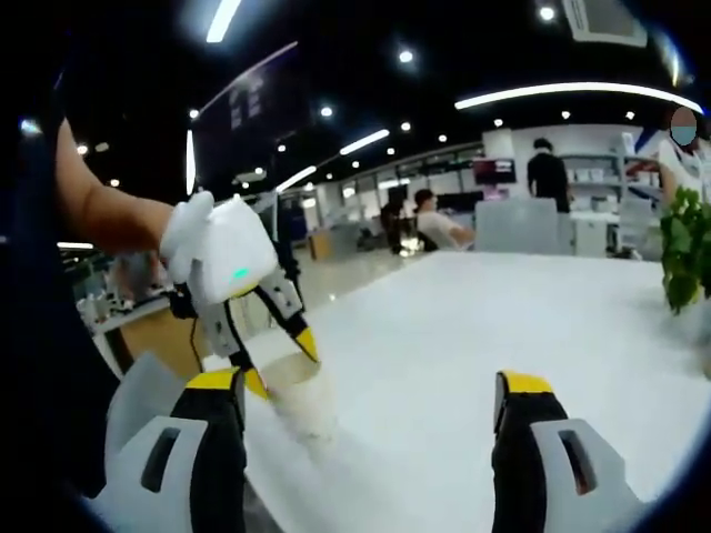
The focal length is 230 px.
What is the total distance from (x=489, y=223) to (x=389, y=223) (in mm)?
4333

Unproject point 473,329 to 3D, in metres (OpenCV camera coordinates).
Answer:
(0.234, 0.129, 0.464)

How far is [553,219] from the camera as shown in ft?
2.656

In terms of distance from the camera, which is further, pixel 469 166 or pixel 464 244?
pixel 469 166

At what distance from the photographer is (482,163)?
251.1 centimetres

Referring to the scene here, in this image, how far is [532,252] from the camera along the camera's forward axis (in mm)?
903

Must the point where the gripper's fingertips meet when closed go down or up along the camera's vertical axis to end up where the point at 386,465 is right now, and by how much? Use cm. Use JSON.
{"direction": "down", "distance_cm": 17.6}

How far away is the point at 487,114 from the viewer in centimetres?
360.5

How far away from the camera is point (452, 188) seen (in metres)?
5.185

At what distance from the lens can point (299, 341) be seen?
23.2 centimetres

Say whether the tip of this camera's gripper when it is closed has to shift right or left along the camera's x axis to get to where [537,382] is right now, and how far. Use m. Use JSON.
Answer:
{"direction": "right", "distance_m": 0.062}

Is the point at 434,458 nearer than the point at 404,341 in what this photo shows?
Yes

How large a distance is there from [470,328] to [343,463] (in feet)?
1.246

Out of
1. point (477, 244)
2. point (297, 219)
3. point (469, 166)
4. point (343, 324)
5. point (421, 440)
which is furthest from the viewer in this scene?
point (297, 219)

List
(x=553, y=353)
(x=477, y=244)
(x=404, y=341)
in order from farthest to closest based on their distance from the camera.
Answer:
(x=477, y=244)
(x=404, y=341)
(x=553, y=353)

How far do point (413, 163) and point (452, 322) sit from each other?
18.750 ft

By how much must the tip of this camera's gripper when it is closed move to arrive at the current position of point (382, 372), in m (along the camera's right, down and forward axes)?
(0.019, 0.128, 0.266)

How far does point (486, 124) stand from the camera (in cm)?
399.3

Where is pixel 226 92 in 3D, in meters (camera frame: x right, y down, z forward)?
(-0.503, -0.639, 0.549)

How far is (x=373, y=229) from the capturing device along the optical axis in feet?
18.789

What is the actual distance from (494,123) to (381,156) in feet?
9.505

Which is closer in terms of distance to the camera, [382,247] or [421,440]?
[421,440]

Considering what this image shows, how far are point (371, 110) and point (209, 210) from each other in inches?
170.05

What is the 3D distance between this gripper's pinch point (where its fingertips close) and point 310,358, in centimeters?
13.5

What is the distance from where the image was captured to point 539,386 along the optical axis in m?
0.068

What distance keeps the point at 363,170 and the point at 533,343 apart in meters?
5.785

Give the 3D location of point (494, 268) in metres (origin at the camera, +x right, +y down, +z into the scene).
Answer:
(0.505, -0.007, 0.827)
